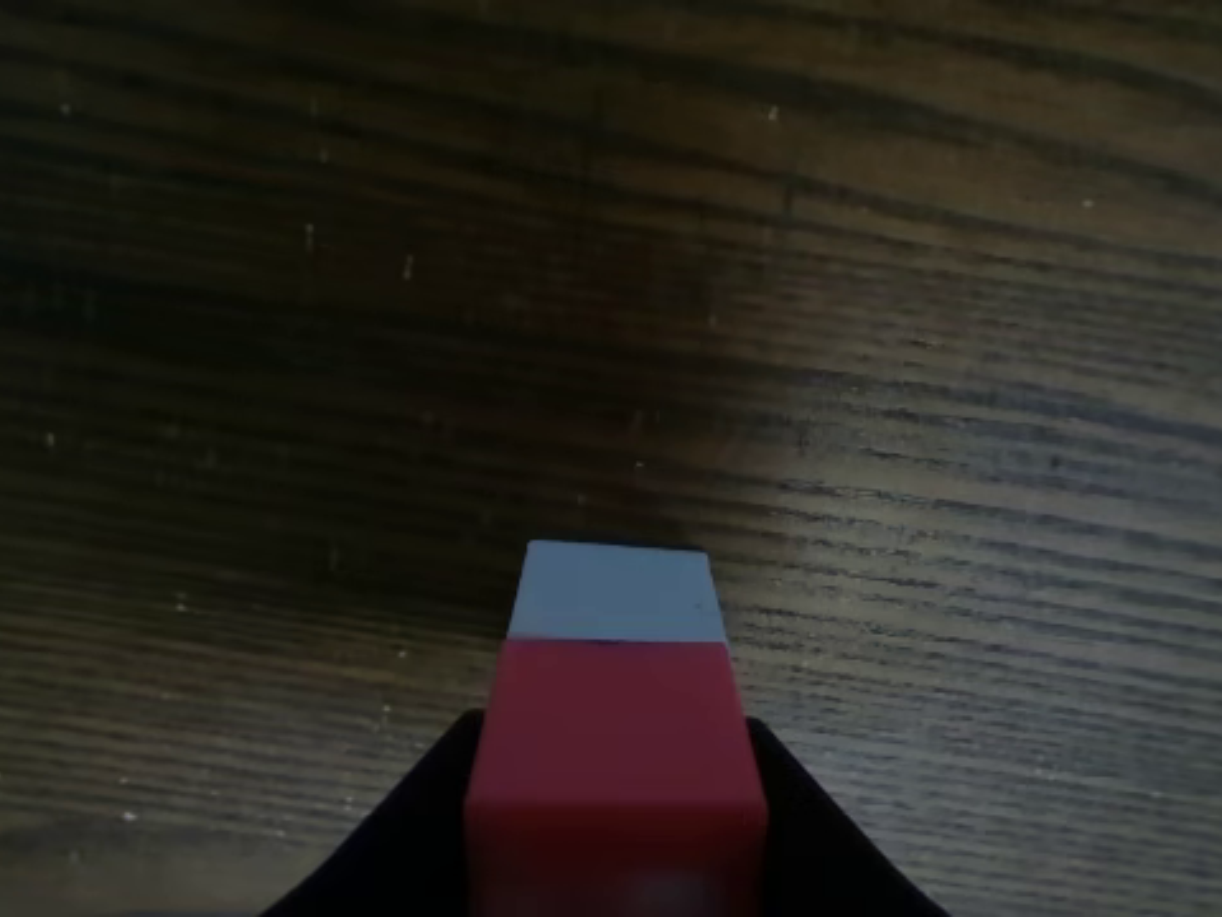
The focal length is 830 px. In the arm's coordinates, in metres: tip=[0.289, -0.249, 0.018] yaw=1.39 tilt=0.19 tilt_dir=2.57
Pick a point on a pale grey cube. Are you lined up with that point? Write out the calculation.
Pale grey cube: at (619, 594)
Spot straight below the gripper: (600, 643)
Offset right in the image ≈ 0.003 m
Offset up in the image ≈ 0.016 m
Image right, in the arm's axes = (cos(yaw), sin(yaw)) = (cos(1.39), sin(1.39)) = (0.180, 0.984)
Image up, in the arm's axes = (-sin(yaw), cos(yaw)) = (-0.984, 0.180)
Move = offset right · image right + offset up · image up = 0.003 · (0.180, 0.984) + 0.016 · (-0.984, 0.180) = (-0.015, 0.006) m
Goal = tip + move = (0.289, -0.249) + (-0.015, 0.006) = (0.274, -0.243) m
Distance to move = √((-0.015)² + 0.006²) = 0.016 m
Lined up (within 0.02 m)? 0.016 < 0.02, so yes
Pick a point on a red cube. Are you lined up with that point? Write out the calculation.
Red cube: at (614, 739)
Spot straight below the gripper: (600, 643)
Offset right in the image ≈ 0.001 m
Offset up in the image ≈ 0.014 m (measured parallel to the ground, though from here the point appears below the landing spot)
Image right, in the arm's axes = (cos(yaw), sin(yaw)) = (cos(1.39), sin(1.39)) = (0.180, 0.984)
Image up, in the arm's axes = (-sin(yaw), cos(yaw)) = (-0.984, 0.180)
Move = offset right · image right + offset up · image up = 0.001 · (0.180, 0.984) + 0.014 · (-0.984, 0.180) = (-0.014, 0.004) m
Goal = tip + move = (0.289, -0.249) + (-0.014, 0.004) = (0.275, -0.245) m
Distance to move = √((-0.014)² + 0.004²) = 0.015 m
Lined up (within 0.02 m)? 0.015 < 0.02, so yes
